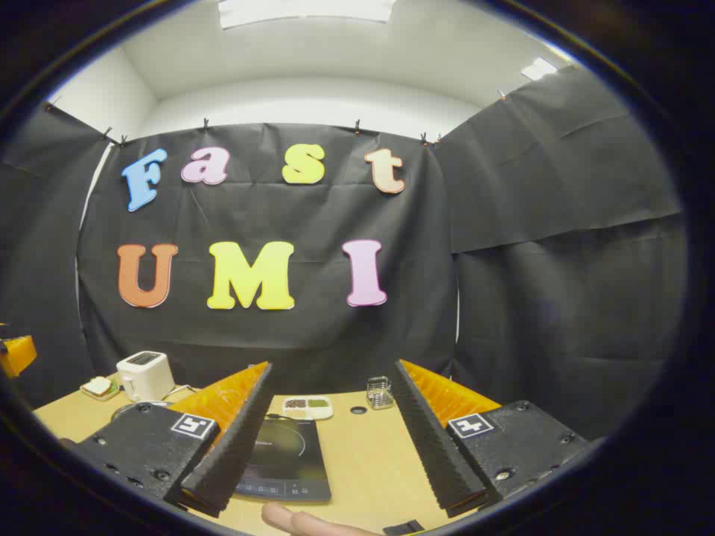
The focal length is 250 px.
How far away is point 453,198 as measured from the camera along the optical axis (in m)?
1.101

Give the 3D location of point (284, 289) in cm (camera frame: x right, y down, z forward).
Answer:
(-29.5, 10.2, 93.7)

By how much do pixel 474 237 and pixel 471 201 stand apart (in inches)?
7.70

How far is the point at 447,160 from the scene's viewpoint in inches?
44.62

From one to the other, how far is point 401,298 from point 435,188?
0.683 meters

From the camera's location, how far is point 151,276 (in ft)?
2.457

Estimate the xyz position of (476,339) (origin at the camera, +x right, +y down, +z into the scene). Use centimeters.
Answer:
(52.6, 34.5, 90.3)

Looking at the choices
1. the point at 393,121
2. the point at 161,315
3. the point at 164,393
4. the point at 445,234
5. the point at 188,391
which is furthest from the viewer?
the point at 393,121

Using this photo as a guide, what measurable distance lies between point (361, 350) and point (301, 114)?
1.570 meters

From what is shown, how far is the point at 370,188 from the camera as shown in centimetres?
110.6

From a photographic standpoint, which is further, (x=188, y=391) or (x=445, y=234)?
(x=445, y=234)

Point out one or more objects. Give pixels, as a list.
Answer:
- induction cooktop [287,455]

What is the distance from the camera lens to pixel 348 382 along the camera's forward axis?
91.6cm

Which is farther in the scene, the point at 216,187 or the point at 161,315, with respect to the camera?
the point at 216,187

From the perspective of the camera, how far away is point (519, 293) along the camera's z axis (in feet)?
2.389

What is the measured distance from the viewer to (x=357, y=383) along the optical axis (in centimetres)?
92.2

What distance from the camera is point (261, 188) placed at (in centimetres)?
100.5

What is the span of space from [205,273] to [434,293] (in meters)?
1.010
